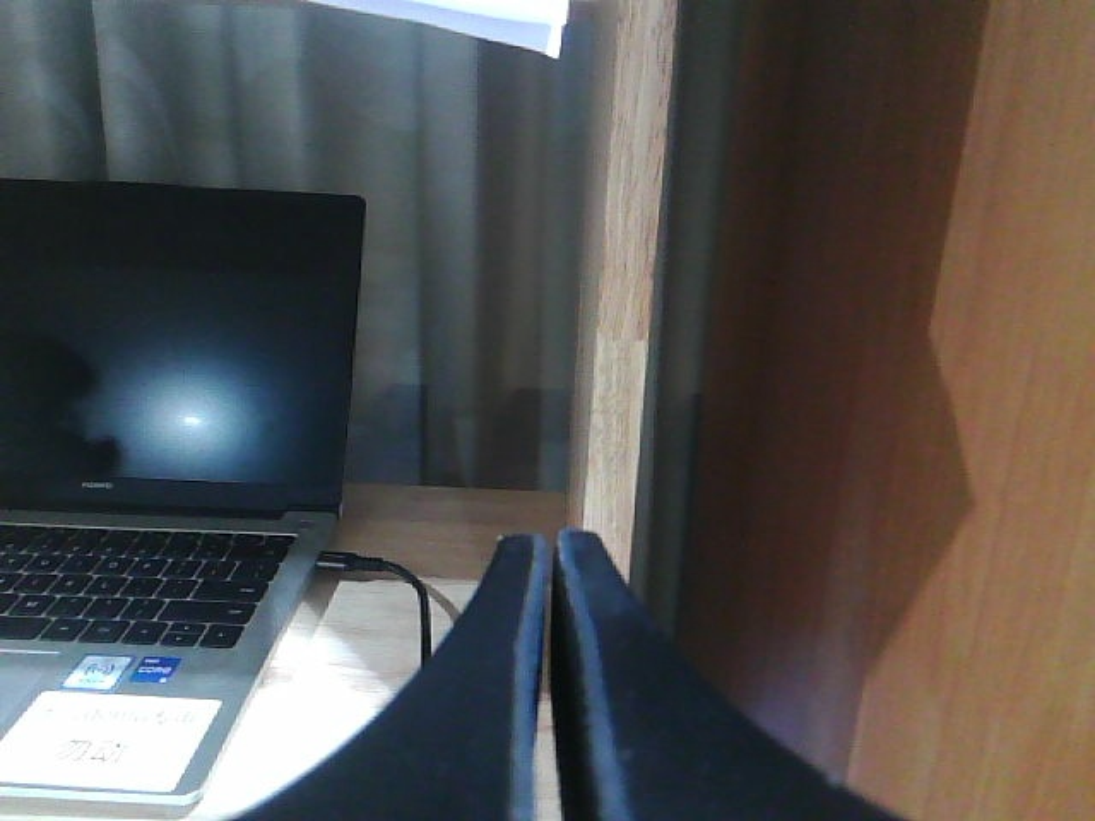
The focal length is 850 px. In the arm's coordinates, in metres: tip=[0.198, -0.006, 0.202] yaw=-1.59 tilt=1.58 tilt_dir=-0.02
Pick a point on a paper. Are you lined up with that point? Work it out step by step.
Paper: at (74, 739)
Where the gripper would land if lowered straight down: below the image
Gap right in the image ≈ -0.180 m
Gap up in the image ≈ 0.176 m
Image right, in the arm's axes = (cos(yaw), sin(yaw)) = (cos(-1.59), sin(-1.59)) = (-0.019, -1.000)
Image up, in the arm's axes = (-sin(yaw), cos(yaw)) = (1.000, -0.019)
Move = gap right * image right + gap up * image up = -0.180 * (-0.019, -1.000) + 0.176 * (1.000, -0.019) = (0.179, 0.177) m
New position = tip + move = (0.198, -0.006) + (0.179, 0.177) = (0.377, 0.171) m
Distance to move = sqrt(0.179^2 + 0.177^2) = 0.252 m
Lined up (within 0.02 m)? 0.252 >= 0.02, so no
